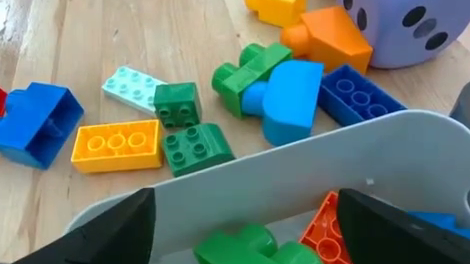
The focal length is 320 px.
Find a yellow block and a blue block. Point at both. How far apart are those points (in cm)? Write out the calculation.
Yellow block: at (114, 146), depth: about 24.7 cm
Blue block: at (28, 134), depth: about 24.3 cm
Gap across the image: about 6.5 cm
Depth gap = 24.7 - 24.3 = 0.4 cm
Distance = sqrt(gap across the image^2 + depth gap^2) = sqrt(6.5^2 + 0.4^2) = 6.5 cm
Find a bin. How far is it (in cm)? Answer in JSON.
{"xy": [408, 156], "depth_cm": 17.4}
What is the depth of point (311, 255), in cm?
15.8
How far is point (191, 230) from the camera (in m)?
0.191
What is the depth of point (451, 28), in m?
0.244
